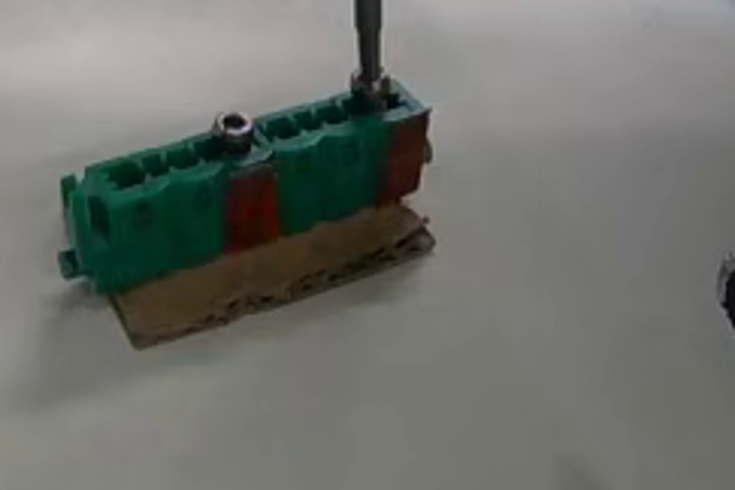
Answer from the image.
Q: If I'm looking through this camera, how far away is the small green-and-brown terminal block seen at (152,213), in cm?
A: 14.1 cm
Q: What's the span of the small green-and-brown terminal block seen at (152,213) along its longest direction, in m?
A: 0.048 m
